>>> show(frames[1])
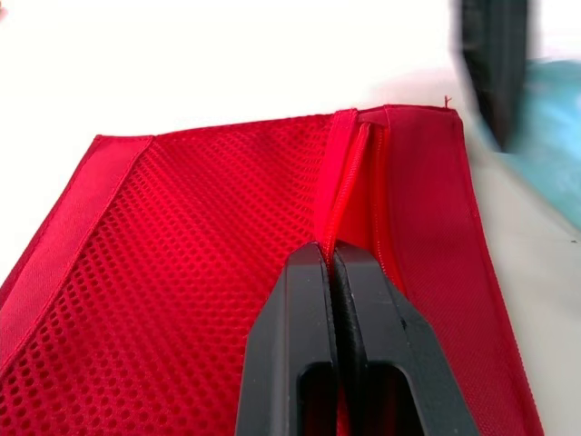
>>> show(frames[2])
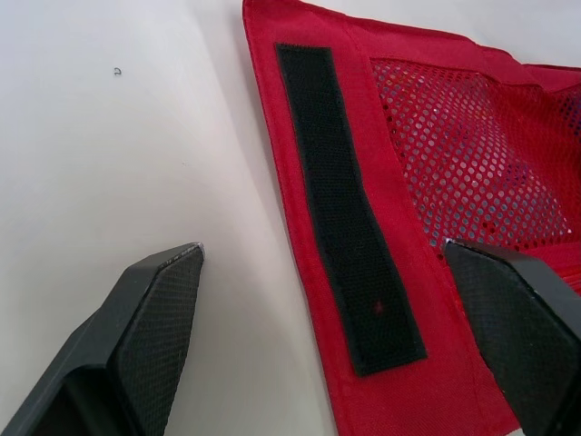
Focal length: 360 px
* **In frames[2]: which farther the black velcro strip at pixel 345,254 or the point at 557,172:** The point at 557,172.
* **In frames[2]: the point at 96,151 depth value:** 10.1 cm.
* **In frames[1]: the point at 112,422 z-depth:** 9.7 cm.
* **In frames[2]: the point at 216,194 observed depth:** 10.7 cm.
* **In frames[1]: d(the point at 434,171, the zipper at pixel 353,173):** 3.7 cm.
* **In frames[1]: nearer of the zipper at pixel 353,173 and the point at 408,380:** The point at 408,380.
